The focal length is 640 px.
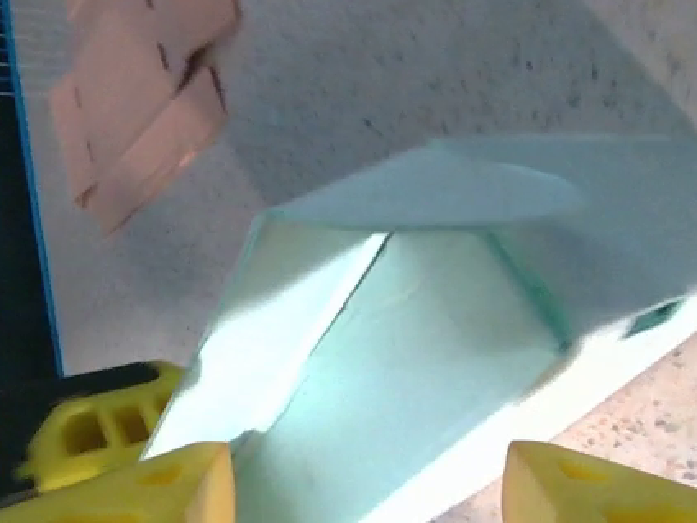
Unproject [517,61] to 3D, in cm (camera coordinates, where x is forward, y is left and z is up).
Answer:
(21.3, -5.7, 6.8)

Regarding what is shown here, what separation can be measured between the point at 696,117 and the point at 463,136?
8.2 centimetres

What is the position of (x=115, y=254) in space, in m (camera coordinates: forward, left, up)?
(0.522, 0.188, 0.006)

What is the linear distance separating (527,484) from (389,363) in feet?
0.10

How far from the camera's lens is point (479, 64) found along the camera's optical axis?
225 mm

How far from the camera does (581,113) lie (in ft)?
0.65

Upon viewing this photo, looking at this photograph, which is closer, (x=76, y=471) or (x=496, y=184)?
(x=496, y=184)

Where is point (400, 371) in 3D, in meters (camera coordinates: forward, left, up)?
(0.106, -0.009, -0.018)

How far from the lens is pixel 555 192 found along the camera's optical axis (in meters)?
0.11

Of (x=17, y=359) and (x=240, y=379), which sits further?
(x=17, y=359)

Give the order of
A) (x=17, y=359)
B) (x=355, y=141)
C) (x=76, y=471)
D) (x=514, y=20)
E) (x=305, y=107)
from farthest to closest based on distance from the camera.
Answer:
(x=17, y=359), (x=305, y=107), (x=355, y=141), (x=514, y=20), (x=76, y=471)

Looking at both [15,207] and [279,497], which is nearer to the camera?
[279,497]

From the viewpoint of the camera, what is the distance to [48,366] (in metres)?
0.72

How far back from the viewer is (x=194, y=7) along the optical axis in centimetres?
37.0

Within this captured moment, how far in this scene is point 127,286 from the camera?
1.670 ft

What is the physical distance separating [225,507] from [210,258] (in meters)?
0.32

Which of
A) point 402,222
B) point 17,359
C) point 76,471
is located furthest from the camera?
point 17,359

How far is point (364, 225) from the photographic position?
0.09 meters

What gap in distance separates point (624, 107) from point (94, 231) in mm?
480

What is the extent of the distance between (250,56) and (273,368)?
9.92 inches

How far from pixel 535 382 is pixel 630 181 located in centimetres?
6.0

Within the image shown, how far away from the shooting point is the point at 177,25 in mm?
386

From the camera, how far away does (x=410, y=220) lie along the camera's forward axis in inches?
3.51
